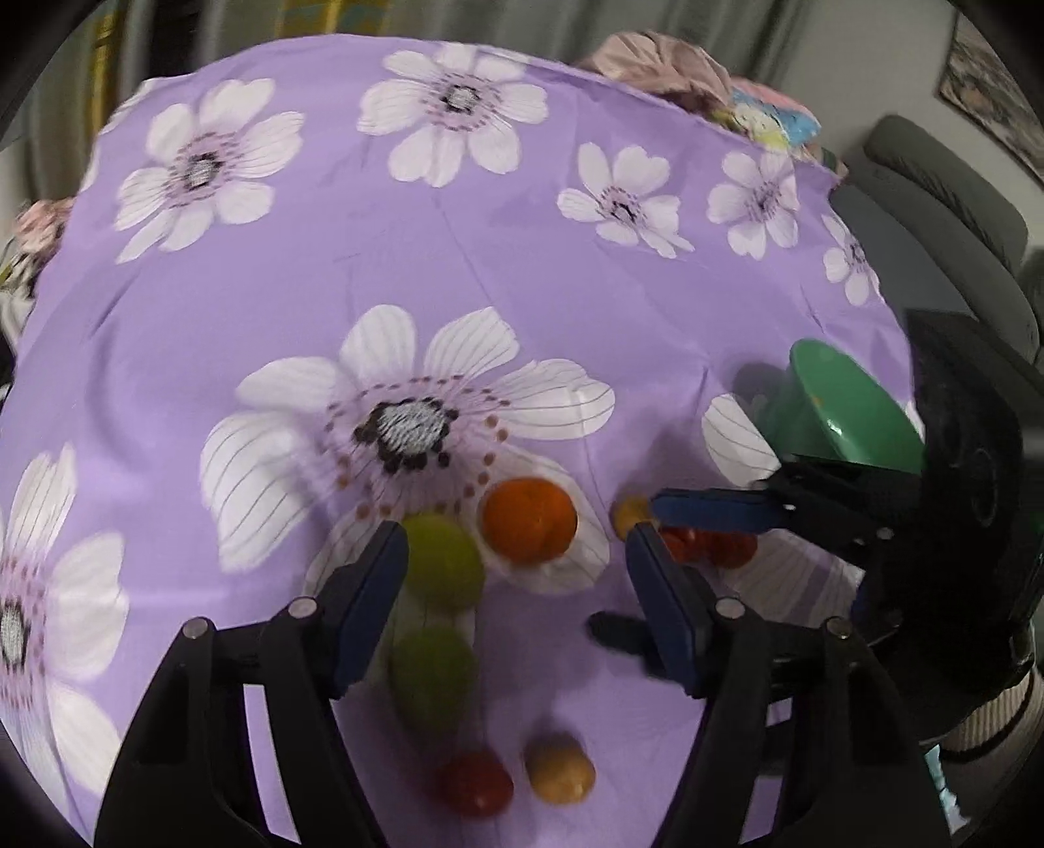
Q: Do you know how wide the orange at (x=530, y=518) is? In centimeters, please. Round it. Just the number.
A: 4
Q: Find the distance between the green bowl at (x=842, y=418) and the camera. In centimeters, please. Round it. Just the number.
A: 31
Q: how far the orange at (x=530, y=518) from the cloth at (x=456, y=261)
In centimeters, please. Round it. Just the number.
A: 25
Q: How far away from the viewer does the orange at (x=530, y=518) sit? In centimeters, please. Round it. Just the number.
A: 17
